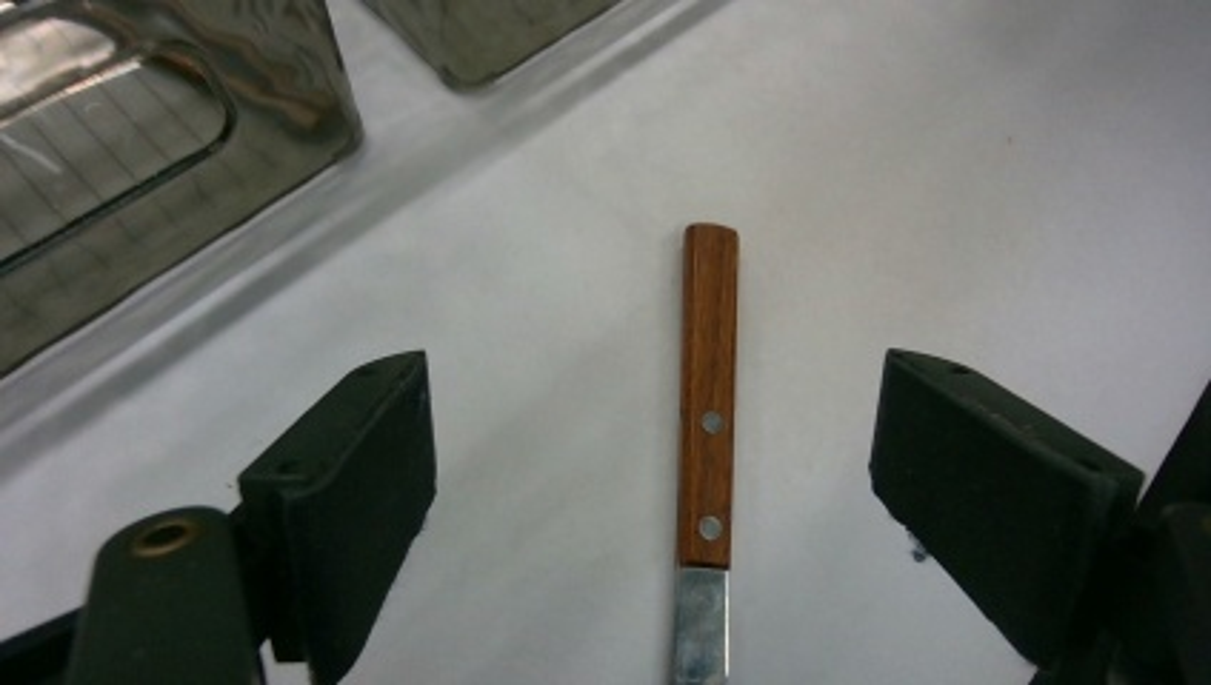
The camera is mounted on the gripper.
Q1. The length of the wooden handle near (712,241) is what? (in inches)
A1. 3.7 in.

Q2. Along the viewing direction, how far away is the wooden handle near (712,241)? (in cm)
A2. 18.4 cm from the camera.

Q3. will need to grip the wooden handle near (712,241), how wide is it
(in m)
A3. Looks like 0.014 m.

